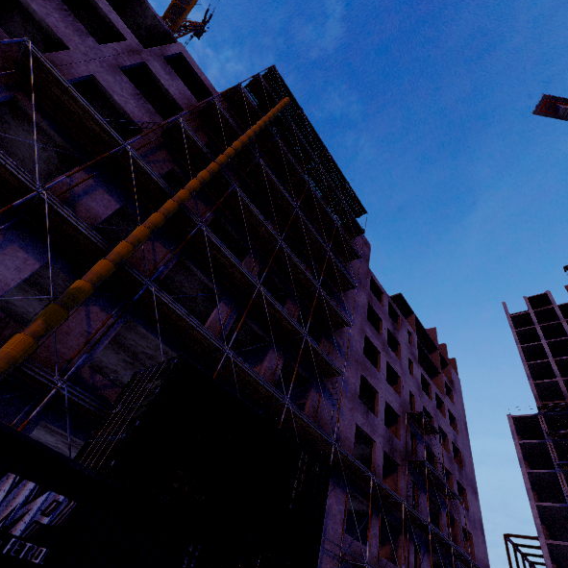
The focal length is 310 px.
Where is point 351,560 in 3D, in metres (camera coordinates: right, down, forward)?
(3.36, 13.72, 15.00)

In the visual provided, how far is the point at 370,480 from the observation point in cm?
1807

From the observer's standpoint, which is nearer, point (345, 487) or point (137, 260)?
point (137, 260)

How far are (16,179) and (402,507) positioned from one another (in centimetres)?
2607

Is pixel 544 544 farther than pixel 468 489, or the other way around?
pixel 544 544

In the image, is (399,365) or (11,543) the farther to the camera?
(399,365)

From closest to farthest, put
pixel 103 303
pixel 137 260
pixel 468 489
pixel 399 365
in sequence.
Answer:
pixel 103 303 < pixel 137 260 < pixel 399 365 < pixel 468 489

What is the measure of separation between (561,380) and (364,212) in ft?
158

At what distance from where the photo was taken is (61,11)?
1403cm

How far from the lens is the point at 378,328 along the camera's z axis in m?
32.2

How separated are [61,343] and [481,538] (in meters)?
43.3

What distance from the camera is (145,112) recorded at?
15.8m

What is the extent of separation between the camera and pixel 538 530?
1478 inches

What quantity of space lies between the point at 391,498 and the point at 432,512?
1672 cm

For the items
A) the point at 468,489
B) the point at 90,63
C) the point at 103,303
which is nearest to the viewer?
the point at 103,303

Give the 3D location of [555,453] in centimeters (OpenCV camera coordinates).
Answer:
(3806, 2366, 4187)

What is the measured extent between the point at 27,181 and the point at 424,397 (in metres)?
35.9

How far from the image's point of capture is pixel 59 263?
10.5 m

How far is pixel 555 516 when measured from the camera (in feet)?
132

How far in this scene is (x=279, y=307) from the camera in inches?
629

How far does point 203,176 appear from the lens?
13802 mm

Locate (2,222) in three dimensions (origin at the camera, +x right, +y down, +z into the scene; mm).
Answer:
(-8709, -1898, 9748)

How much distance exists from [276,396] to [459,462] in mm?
33534
